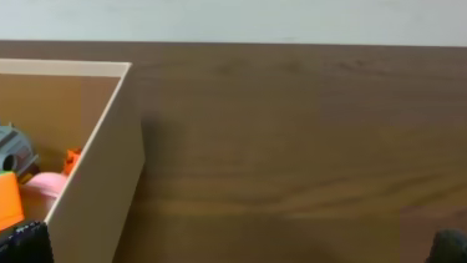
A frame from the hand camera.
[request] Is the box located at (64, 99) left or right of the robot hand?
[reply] Left.
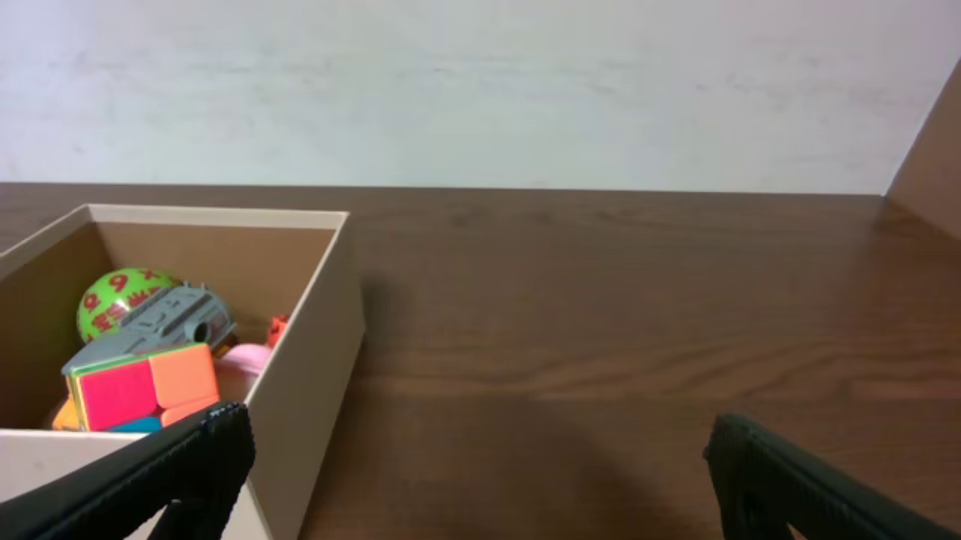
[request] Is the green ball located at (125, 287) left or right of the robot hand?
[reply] Left.
